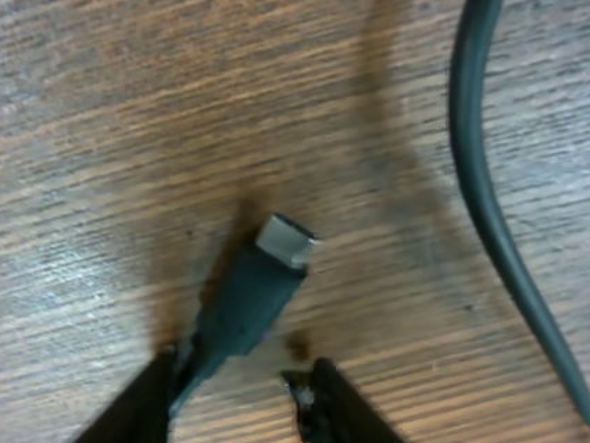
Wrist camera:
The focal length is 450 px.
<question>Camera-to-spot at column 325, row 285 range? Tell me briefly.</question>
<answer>8.9 cm or so.</answer>
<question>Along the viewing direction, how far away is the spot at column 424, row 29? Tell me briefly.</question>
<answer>It's about 6.4 cm away.</answer>
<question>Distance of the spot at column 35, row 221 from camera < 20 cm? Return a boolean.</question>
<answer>true</answer>
